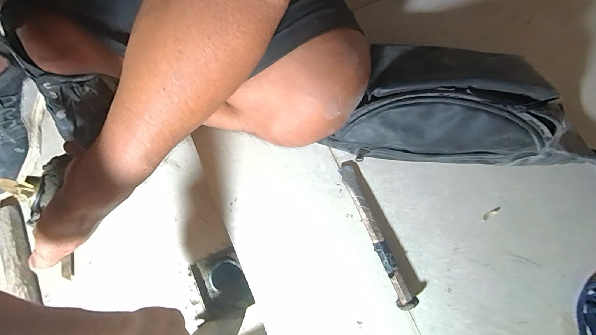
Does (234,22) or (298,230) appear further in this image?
(298,230)

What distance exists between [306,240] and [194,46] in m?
0.266

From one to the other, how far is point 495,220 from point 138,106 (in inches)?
17.13

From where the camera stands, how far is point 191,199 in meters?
0.496

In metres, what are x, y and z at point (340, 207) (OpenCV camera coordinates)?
(0.057, 0.053, 0.375)

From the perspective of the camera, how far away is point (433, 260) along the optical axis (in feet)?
1.183

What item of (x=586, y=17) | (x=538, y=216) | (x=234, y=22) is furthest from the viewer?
(x=586, y=17)

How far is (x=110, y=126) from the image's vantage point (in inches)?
9.70

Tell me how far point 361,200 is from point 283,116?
156mm

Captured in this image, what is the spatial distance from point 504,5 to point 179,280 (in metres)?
0.697

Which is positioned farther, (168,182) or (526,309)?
(168,182)

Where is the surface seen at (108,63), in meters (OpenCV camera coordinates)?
(-0.239, -0.132, 0.356)

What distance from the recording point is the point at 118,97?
23.8cm

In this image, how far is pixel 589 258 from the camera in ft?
1.197

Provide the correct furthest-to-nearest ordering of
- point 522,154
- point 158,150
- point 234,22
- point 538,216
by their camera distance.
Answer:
point 538,216
point 522,154
point 158,150
point 234,22

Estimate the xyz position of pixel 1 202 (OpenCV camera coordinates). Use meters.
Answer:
(-0.513, 0.061, 0.488)

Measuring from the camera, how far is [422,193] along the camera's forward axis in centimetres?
38.1

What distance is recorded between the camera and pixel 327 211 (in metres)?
0.377

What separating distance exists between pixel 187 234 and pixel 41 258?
0.216 metres

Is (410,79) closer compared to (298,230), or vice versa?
(410,79)

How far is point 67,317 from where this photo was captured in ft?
0.654

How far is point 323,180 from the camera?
15.04 inches

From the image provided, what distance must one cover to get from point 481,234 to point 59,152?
722 millimetres
